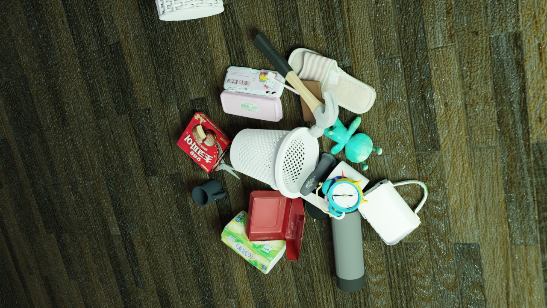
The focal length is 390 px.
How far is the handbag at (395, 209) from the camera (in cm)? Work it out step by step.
Edge pixels: (358, 205), (423, 205)
Real size ≈ 17.1 cm
Size in pixels = 423 - 358 = 65 px
Distance = focal length × real size / size in pixels = 390 × 17.1 / 65 = 102.6 cm
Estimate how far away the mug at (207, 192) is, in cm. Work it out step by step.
Edge pixels: (193, 200), (221, 186)
Real size ≈ 10.6 cm
Size in pixels = √((221 - 193)² + (200 - 186)²) = 31 px
Distance = focal length × real size / size in pixels = 390 × 10.6 / 31 = 133.4 cm
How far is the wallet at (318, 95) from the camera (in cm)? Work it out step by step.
Edge pixels: (313, 80), (310, 121)
Real size ≈ 11.1 cm
Size in pixels = √((313 - 310)² + (121 - 80)²) = 41 px
Distance = focal length × real size / size in pixels = 390 × 11.1 / 41 = 105.6 cm
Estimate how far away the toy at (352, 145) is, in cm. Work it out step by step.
Edge pixels: (336, 120), (368, 168)
Real size ≈ 15.5 cm
Size in pixels = √((368 - 336)² + (168 - 120)²) = 58 px
Distance = focal length × real size / size in pixels = 390 × 15.5 / 58 = 104.2 cm
